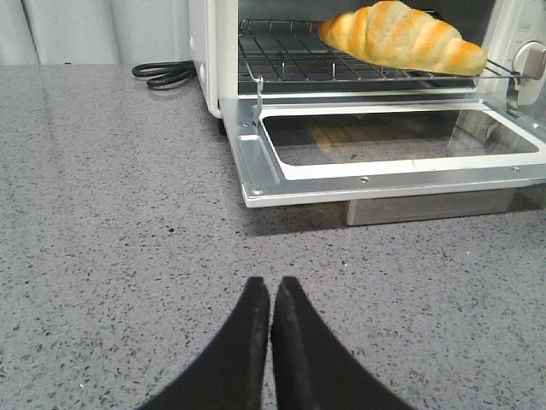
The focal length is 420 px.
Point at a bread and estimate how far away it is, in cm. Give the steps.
Location: (387, 33)
Edge pixels: (324, 21), (483, 49)
Size in the image = sqrt((483 - 324)**2 + (49 - 21)**2) = 161 px
Physical size ~ 14.8 cm
Distance = focal length * physical size / size in the image = 420 * 14.8 / 161 = 38.6 cm
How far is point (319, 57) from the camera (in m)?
0.538
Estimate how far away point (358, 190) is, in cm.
27.8
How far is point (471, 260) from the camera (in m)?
0.279
